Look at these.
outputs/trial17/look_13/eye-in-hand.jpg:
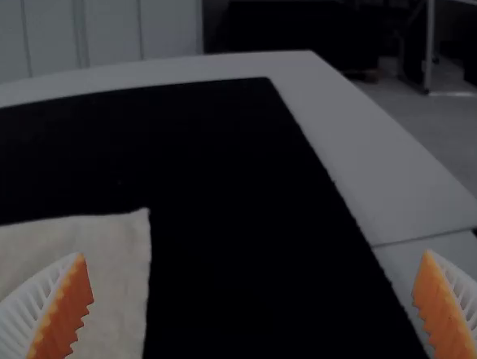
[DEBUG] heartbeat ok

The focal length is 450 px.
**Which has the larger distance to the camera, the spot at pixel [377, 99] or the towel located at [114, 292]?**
spot at pixel [377, 99]

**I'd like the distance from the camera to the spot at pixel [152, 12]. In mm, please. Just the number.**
3296

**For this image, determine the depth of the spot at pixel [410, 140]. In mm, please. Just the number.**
663

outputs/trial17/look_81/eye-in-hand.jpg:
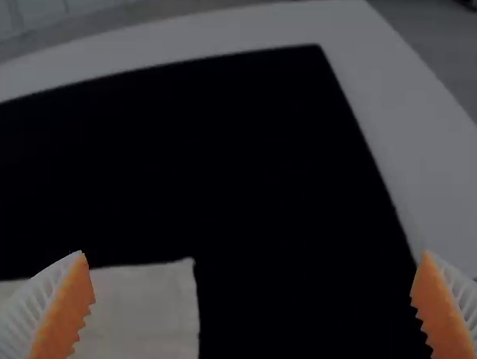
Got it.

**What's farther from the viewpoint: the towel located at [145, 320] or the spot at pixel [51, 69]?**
spot at pixel [51, 69]

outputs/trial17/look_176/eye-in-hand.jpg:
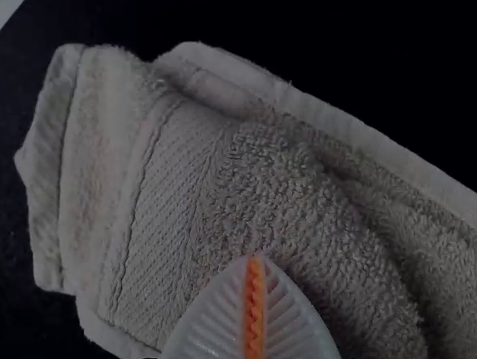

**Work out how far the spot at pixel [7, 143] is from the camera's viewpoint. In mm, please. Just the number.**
288

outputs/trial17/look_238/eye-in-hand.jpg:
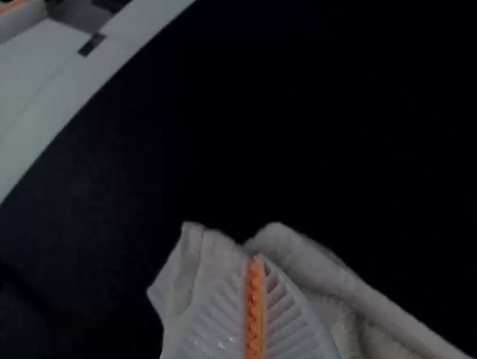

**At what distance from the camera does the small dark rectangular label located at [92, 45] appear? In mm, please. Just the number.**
638

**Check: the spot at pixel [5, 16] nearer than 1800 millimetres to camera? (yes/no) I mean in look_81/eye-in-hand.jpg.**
No

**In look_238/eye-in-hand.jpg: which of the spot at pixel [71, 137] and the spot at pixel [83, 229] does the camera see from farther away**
spot at pixel [71, 137]

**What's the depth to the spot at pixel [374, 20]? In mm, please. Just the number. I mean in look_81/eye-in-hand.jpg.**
861

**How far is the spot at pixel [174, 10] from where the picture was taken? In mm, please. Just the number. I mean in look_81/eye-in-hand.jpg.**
2974

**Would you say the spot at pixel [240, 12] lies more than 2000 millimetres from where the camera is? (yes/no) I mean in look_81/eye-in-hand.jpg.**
No

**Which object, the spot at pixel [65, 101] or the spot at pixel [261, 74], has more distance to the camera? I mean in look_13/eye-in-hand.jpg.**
spot at pixel [261, 74]

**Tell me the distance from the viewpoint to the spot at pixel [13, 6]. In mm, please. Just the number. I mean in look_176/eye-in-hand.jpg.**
425

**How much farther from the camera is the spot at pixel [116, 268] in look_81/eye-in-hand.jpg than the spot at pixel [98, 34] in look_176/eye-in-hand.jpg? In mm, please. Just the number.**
158

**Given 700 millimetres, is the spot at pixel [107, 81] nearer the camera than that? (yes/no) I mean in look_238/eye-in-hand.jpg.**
Yes

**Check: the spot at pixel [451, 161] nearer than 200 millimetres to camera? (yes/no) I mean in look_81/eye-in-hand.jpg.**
No

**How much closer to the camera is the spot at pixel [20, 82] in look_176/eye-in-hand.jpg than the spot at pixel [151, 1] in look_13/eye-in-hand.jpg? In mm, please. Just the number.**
2931

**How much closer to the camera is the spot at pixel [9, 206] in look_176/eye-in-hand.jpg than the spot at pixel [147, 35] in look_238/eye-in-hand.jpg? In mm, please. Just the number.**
308

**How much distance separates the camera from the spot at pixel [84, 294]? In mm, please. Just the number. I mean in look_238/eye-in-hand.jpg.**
356

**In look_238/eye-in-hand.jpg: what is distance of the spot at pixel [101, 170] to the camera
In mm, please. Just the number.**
434

